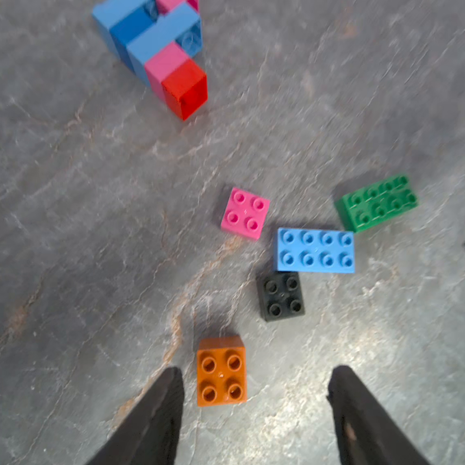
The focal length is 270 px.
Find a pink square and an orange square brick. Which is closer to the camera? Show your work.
Pink square: pixel (242, 219), depth ≈ 21.6 cm
Orange square brick: pixel (220, 358), depth ≈ 18.0 cm
Depths: 18.0 < 21.6
Closer: orange square brick
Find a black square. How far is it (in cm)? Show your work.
Location: (280, 292)
Edge pixels: (259, 298), (301, 291)
Size in pixels = √((301 − 259)² + (298 − 291)²) = 43 px
Actual size ≈ 3.3 cm
Distance from the camera = focal length × actual size ÷ size in pixels = 270 × 3.3 ÷ 43 = 20.7 cm
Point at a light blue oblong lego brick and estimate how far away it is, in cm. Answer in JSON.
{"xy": [174, 26], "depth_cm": 22.2}
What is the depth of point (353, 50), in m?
0.282
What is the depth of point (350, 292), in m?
0.239
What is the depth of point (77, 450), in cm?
19.3
